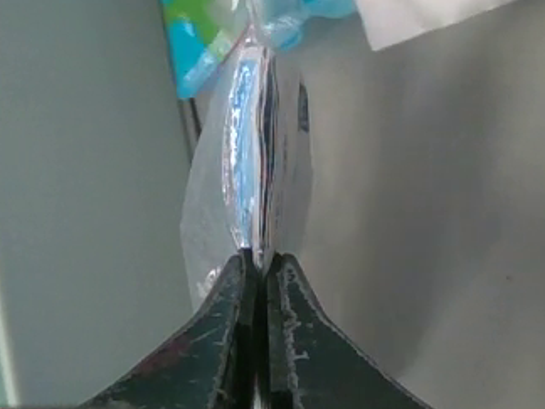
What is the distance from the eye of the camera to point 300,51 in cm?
19.8

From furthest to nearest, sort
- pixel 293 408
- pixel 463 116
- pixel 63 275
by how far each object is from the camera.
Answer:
pixel 63 275 > pixel 463 116 > pixel 293 408

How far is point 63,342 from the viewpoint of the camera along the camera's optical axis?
0.191m

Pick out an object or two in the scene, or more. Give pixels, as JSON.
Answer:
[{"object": "clear packet", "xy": [239, 174]}]

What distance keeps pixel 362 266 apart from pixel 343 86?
4.8 centimetres

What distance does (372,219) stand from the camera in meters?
0.189

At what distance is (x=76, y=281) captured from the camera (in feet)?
0.643

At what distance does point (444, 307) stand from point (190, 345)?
9.6cm

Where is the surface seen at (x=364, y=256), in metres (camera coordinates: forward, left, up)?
(0.192, -0.024, -0.014)

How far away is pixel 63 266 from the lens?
194 mm

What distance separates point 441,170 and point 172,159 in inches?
3.43

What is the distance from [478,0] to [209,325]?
0.073 meters

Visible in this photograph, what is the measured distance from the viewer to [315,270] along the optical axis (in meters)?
0.205

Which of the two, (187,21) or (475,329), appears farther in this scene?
(187,21)

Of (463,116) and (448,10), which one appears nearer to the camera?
(448,10)

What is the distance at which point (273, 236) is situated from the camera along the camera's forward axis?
0.136 metres

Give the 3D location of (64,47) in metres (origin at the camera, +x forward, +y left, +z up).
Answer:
(0.202, 0.058, 0.044)

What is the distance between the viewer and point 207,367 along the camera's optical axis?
8.9 cm
